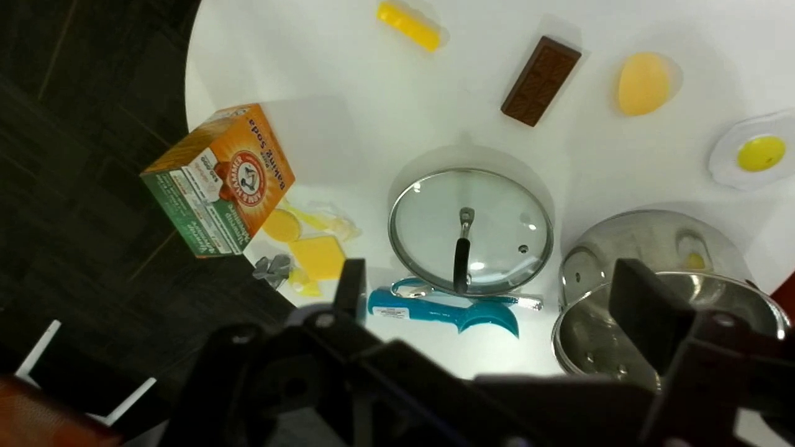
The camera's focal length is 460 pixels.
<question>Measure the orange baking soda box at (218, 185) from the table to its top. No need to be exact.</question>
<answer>5 inches</answer>
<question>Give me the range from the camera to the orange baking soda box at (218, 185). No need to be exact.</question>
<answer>15 inches</answer>
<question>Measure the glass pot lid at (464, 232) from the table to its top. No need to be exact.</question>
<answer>2 inches</answer>
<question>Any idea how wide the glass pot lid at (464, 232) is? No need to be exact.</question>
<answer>7 inches</answer>
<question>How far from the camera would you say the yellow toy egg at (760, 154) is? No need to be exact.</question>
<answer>14 inches</answer>
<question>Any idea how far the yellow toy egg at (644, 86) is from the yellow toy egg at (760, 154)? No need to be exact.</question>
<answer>4 inches</answer>
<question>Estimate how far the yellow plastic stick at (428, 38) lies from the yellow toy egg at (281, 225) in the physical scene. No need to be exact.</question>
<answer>11 inches</answer>
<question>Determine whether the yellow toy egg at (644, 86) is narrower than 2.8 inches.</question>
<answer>yes</answer>
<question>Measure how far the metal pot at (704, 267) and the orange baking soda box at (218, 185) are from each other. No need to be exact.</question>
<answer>15 inches</answer>
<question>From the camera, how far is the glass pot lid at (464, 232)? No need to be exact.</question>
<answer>18 inches</answer>
